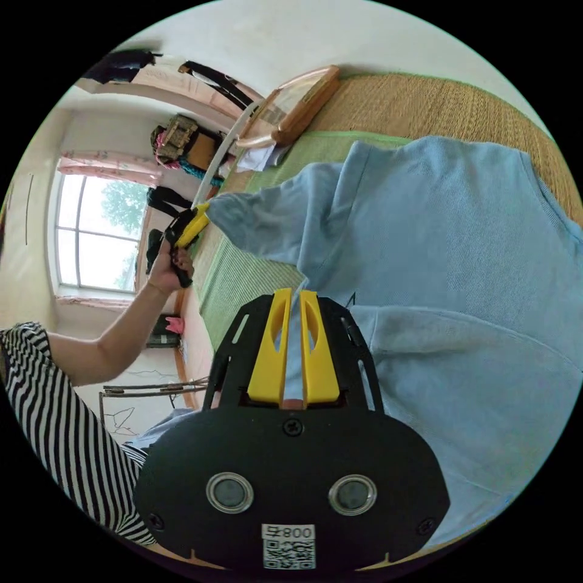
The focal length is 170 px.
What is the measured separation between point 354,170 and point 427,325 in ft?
0.726

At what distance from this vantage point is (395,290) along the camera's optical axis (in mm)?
171

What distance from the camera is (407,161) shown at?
6.04 inches

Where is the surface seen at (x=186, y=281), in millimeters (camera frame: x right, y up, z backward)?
(-215, 32, -305)

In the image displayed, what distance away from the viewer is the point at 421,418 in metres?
0.127

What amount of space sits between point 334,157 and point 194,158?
77.17 inches

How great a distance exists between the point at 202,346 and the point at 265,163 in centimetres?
250.4

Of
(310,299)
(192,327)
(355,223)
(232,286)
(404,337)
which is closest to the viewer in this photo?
(310,299)

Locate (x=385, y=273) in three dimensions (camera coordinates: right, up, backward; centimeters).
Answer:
(10.6, 2.7, -18.0)

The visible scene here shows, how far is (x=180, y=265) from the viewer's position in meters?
0.287

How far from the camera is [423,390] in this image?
13.4 cm

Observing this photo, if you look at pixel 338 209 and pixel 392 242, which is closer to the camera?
pixel 392 242

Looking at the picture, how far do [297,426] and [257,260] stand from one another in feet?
1.150

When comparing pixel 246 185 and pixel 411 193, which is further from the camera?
pixel 246 185

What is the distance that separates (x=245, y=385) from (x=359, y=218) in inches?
9.05

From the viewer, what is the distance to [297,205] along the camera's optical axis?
28.7cm

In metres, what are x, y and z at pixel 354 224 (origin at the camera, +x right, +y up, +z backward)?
(0.083, 0.099, -0.212)

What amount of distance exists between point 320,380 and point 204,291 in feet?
1.979

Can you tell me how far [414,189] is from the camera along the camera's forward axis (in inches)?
6.02

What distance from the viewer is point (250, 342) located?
0.259 ft

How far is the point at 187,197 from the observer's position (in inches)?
82.71

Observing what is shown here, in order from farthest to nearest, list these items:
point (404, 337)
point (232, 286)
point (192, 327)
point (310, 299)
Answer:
1. point (192, 327)
2. point (232, 286)
3. point (404, 337)
4. point (310, 299)

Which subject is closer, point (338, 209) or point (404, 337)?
point (404, 337)
